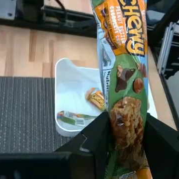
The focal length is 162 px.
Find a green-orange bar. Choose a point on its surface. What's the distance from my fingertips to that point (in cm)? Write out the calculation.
Where the fingertips would meet: at (125, 119), depth ≈ 11.0 cm
Green-orange bar: at (121, 64), depth ≈ 8.5 cm
Ahead = object depth - fingertip depth = 8.5 - 11.0 = -2.5 cm
Right of the fingertips ≈ -0.4 cm
Down from the fingertips ≈ -3.3 cm
Total distance = √(ahead² + right² + down²) = √((-2.5)² + (-0.4)² + (-3.3)²) = 4.2 cm
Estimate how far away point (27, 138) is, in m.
0.290
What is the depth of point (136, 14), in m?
0.087
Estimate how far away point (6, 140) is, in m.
0.277
